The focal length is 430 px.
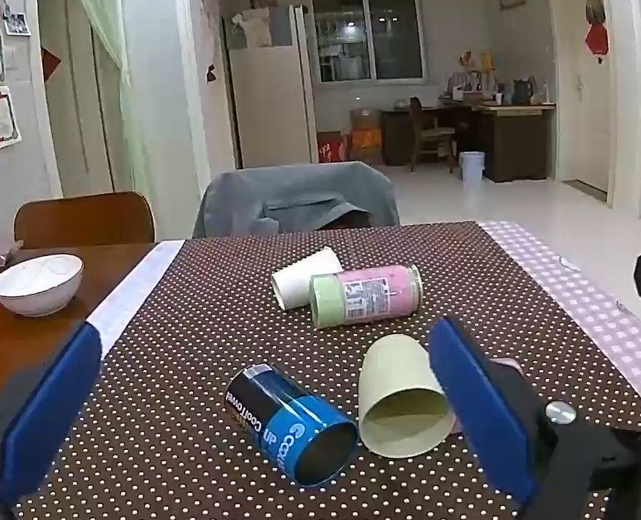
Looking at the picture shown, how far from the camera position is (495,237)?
0.77 meters

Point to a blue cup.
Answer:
[291,423]

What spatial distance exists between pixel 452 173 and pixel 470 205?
1128mm

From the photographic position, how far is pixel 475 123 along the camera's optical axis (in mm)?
4149

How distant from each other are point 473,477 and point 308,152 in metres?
3.92

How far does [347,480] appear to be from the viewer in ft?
1.04

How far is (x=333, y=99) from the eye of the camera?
4950 mm

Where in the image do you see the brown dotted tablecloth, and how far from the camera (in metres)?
(189, 504), 0.292 metres

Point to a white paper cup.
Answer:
(304, 277)

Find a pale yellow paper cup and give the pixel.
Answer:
[402, 397]

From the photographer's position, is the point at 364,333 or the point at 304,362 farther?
the point at 364,333

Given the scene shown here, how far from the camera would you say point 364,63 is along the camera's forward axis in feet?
15.72

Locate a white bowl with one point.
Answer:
(37, 282)

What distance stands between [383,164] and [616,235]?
2.97 meters

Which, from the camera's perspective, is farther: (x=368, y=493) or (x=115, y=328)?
(x=115, y=328)

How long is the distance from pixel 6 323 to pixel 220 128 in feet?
8.88

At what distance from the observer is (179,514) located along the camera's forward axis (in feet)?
0.92

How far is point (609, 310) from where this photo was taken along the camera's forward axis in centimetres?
49.2

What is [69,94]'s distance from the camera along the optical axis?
2.00 meters

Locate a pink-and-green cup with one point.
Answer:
(364,294)

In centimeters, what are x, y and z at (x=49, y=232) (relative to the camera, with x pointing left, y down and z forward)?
(72.7, -5.8, 98.9)

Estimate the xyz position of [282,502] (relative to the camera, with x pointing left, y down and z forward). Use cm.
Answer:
(2.3, 19.3, 29.7)

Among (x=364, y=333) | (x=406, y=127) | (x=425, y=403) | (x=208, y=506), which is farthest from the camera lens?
(x=406, y=127)
